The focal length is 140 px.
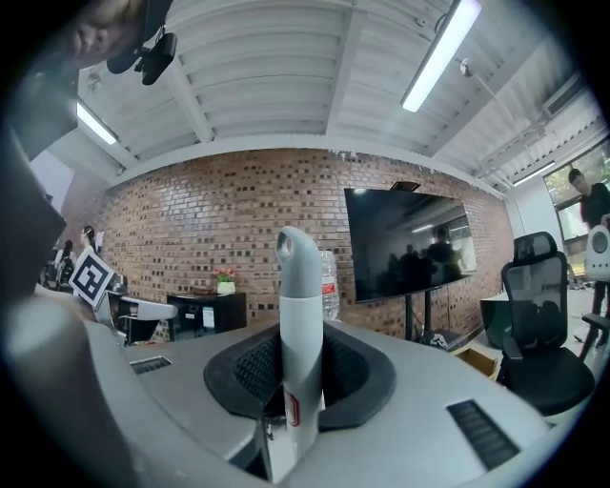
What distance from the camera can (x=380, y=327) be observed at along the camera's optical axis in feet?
3.594

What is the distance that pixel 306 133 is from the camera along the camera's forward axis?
171.4 centimetres

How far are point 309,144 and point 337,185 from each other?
0.632 meters

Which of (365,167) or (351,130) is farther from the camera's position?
(351,130)

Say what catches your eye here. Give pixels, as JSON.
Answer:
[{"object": "broom handle", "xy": [300, 334]}]

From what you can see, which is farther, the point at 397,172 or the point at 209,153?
the point at 397,172

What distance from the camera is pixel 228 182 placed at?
50.83 inches

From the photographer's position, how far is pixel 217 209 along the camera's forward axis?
4.013 feet

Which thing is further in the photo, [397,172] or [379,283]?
[397,172]

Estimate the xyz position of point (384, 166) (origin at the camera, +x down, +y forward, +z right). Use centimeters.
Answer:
(-91.3, 149.1, 97.3)

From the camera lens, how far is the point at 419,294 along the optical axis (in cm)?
119.1

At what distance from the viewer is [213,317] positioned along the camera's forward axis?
2.116ft

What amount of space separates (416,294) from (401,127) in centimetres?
219.6

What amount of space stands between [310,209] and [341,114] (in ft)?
4.465

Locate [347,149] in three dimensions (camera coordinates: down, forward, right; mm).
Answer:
(-1102, 1500, 515)

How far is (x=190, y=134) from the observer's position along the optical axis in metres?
1.392

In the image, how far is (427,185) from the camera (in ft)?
4.947

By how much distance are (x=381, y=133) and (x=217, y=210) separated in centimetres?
234.7
